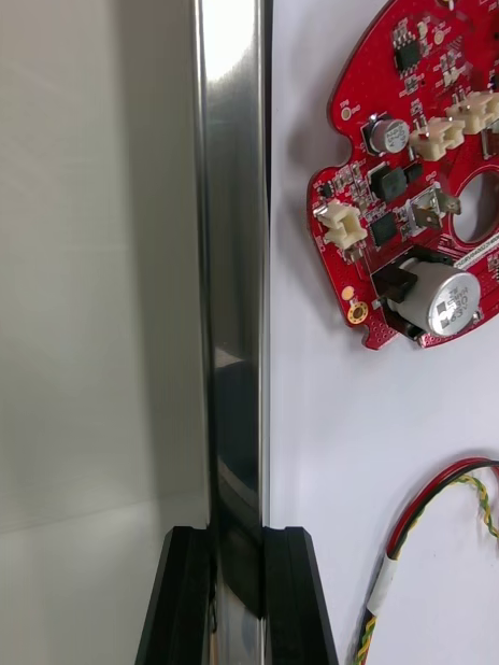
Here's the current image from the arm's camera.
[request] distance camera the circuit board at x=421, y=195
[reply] 12.9 cm.
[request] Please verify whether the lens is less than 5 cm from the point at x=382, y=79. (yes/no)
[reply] No.
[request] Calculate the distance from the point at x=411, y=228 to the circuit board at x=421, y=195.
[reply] 1.0 cm.
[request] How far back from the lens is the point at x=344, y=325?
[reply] 14.7 cm.
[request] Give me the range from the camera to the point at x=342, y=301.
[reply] 13.2 cm.
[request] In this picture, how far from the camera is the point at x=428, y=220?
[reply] 13.1 cm.
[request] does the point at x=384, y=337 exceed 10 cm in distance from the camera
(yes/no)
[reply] Yes.
